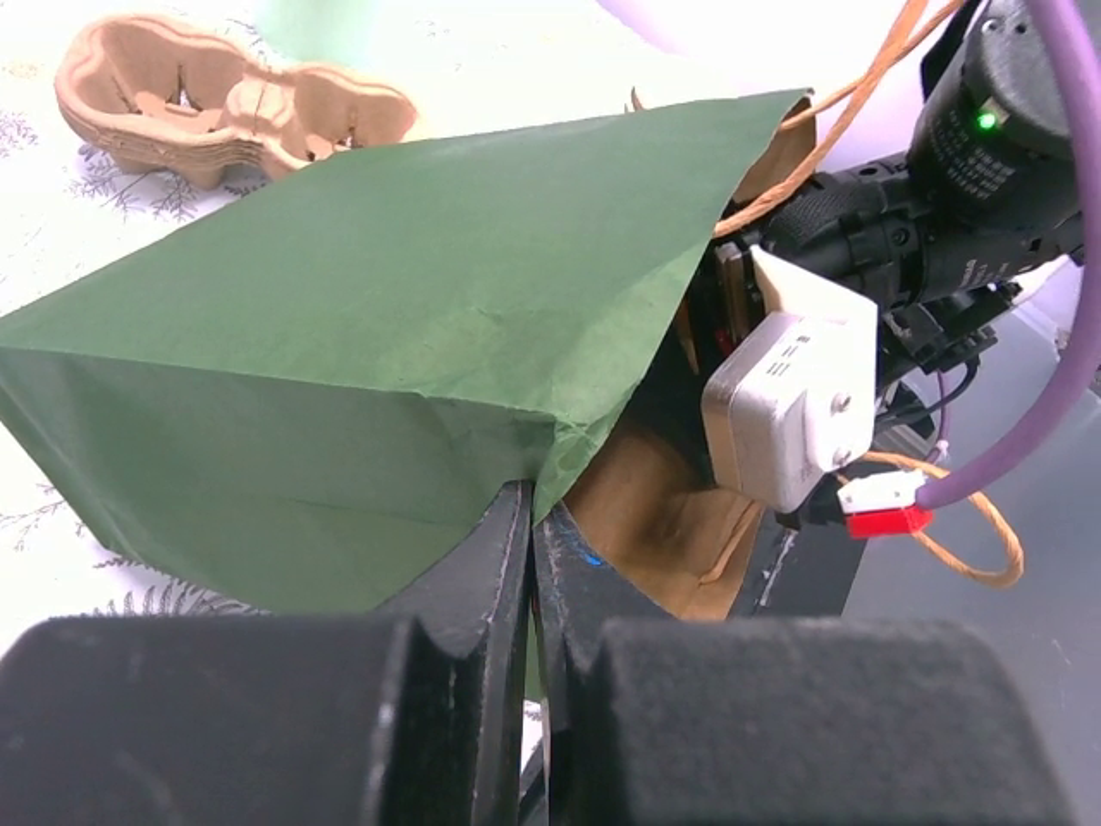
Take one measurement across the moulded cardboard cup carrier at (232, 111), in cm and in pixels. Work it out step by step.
True size ≈ 9.0 cm
Endpoints: (213, 189), (248, 52)
Size in pixels = sqrt((248 - 213)^2 + (189 - 52)^2) = 141 px
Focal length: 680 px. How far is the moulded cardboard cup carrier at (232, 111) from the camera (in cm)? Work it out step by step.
Distance from the camera = focal length * true size / size in pixels = 680 * 9.0 / 141 = 43.4 cm
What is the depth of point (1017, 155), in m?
0.177
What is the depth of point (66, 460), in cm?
24.1
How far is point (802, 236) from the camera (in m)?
0.230
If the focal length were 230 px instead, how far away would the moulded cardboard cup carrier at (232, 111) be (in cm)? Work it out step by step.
Distance from the camera = focal length * true size / size in pixels = 230 * 9.0 / 141 = 14.7 cm
